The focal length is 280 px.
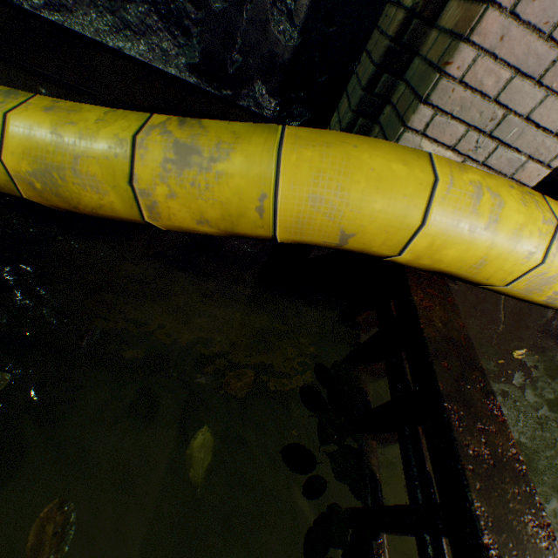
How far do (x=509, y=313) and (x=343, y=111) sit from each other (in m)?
1.96

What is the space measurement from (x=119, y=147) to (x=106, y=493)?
1194 mm

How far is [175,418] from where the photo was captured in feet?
3.93

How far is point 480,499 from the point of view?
0.67 m

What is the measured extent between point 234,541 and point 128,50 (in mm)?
2410

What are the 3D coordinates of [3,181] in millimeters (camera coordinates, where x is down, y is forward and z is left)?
(-358, 1028, 1017)

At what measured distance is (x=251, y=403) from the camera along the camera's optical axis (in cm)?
133

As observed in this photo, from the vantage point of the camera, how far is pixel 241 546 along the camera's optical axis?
102 cm

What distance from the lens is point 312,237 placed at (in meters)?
1.01

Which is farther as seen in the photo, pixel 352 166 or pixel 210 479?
pixel 210 479

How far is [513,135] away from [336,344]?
47.2 inches

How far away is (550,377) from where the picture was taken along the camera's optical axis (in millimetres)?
2041

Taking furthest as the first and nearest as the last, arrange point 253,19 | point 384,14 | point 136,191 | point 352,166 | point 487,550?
point 253,19
point 384,14
point 136,191
point 352,166
point 487,550

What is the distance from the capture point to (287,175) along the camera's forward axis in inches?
35.3

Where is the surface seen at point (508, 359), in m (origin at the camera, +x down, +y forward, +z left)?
(0.57, 1.98, -1.63)

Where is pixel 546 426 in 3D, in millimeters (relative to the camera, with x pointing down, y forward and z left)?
(938, 1771, -1697)

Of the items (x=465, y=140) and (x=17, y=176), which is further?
(x=465, y=140)

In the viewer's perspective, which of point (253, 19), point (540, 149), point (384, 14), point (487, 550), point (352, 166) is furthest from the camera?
point (253, 19)

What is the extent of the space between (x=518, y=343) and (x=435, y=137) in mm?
1841

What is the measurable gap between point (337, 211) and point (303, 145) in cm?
24

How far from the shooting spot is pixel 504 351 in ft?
6.58

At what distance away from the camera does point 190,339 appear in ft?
4.24

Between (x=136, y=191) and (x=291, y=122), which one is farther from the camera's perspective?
(x=291, y=122)
